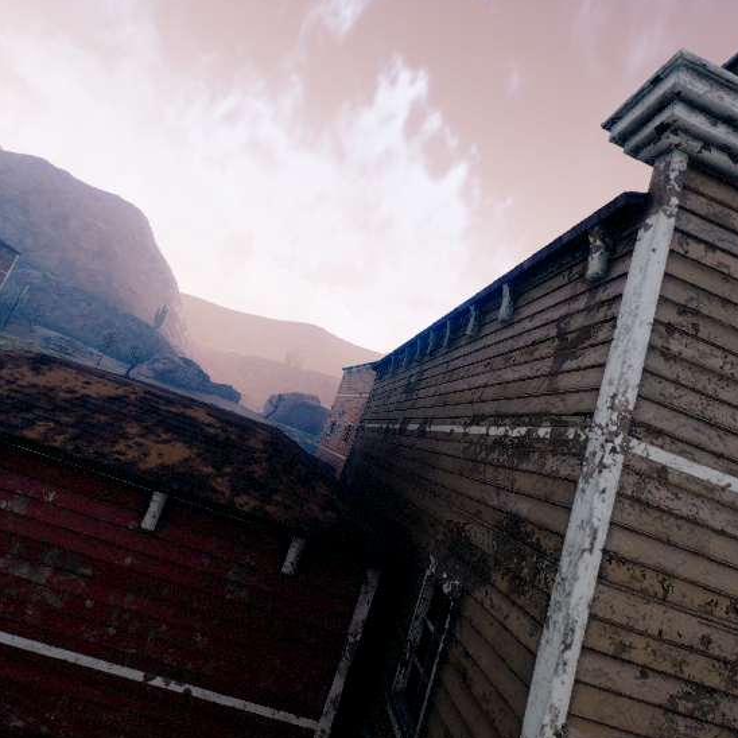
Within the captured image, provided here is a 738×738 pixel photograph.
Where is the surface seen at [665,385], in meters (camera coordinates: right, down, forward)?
(2.36, 0.13, 3.46)

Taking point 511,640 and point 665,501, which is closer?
point 665,501

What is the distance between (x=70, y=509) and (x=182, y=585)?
5.28 feet

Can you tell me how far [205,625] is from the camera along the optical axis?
5267 mm

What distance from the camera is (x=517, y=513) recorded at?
4.04m

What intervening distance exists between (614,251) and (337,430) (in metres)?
26.3

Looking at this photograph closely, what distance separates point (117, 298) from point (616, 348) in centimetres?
7511

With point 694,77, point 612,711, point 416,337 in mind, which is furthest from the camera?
point 416,337

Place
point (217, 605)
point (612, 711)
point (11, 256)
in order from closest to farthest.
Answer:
point (612, 711) → point (217, 605) → point (11, 256)

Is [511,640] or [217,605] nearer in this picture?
[511,640]

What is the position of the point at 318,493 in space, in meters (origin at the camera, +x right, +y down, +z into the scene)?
(-0.74, 1.81, 6.33)

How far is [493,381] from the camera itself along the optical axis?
559cm

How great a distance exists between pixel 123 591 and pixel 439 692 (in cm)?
375

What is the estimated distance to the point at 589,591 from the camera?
10.1 ft

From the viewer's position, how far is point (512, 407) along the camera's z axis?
4.87m

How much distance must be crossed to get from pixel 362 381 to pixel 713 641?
25.3 m

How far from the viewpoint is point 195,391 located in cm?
5270

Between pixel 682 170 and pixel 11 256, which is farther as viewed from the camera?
pixel 11 256

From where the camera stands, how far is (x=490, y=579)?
4.08 m

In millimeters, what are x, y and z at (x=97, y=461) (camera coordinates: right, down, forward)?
(-3191, 1082, 5056)

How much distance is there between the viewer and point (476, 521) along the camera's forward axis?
474 centimetres

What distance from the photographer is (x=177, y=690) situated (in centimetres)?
513

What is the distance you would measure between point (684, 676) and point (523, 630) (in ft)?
3.60
